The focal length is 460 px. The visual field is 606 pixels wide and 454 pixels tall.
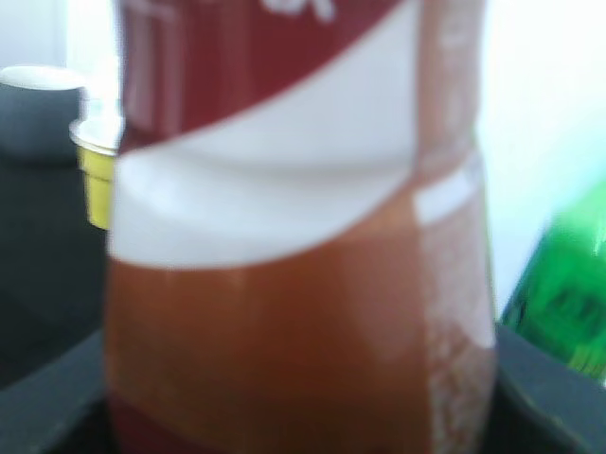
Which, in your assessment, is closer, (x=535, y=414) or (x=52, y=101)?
(x=535, y=414)

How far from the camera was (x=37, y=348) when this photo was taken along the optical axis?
27.8cm

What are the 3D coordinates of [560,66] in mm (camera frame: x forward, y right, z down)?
(473, 257, -145)

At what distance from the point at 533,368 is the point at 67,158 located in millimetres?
489

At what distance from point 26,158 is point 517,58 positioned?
0.493m

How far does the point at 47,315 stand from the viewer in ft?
0.985

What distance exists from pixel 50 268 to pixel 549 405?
0.350m

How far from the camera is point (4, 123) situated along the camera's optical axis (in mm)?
442

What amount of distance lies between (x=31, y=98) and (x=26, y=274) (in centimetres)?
20.2

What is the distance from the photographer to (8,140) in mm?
445

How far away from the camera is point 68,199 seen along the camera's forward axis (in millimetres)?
415

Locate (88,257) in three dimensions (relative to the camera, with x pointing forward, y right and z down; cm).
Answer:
(35.5, -16.4, 3.6)

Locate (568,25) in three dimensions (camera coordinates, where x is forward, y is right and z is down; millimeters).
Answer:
(461, 259, -182)

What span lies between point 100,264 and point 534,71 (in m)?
0.444

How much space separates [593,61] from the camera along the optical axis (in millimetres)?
468

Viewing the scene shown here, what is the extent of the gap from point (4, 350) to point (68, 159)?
0.247 m

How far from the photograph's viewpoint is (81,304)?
0.315 metres

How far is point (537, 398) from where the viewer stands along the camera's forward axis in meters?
0.064

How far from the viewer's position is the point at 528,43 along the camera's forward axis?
46.8cm
